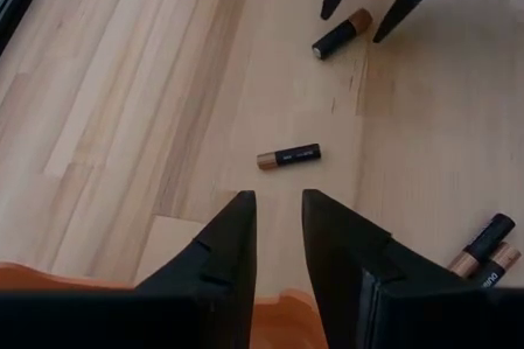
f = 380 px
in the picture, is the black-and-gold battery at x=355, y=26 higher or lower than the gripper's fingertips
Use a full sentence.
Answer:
The black-and-gold battery at x=355, y=26 is higher in the picture.
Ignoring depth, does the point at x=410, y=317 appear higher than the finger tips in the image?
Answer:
No.
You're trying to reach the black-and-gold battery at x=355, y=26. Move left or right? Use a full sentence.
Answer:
The black-and-gold battery at x=355, y=26 lies to the gripper's right.
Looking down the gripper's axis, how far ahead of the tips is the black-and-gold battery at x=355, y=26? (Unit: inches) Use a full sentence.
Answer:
The forward distance from the fingertips along the gripper's axis to the black-and-gold battery at x=355, y=26 is 7.9 in.
